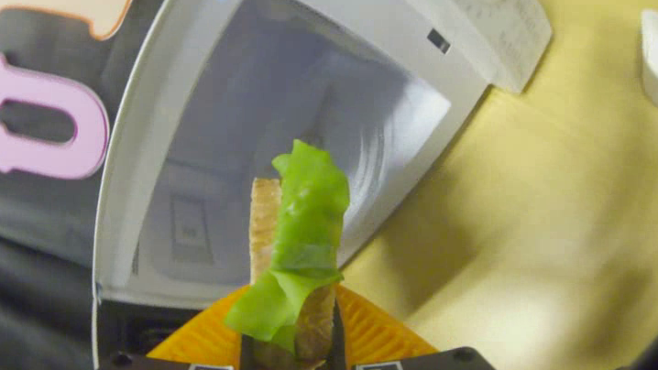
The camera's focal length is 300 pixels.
please estimate depth for the spot at pixel (400, 364)
I need it in mm. Roughly is fine. Answer in JSON. Answer: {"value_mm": 70}
Seen from the camera, which is farther off, the spot at pixel (125, 62) or the spot at pixel (456, 340)? Answer in JSON. Answer: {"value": "spot at pixel (125, 62)"}
Give the depth of the spot at pixel (77, 136) relative to the camera. I need it in mm. Roughly is fine. Answer in JSON. Answer: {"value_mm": 416}
Does the spot at pixel (301, 168) appear closer to the camera than the spot at pixel (503, 126) in this picture? Answer in JSON. Answer: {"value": true}
Please tell me the depth of the spot at pixel (521, 157) as seen from the camera. I need it in mm. Roughly is fine. Answer in JSON. Answer: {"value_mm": 214}
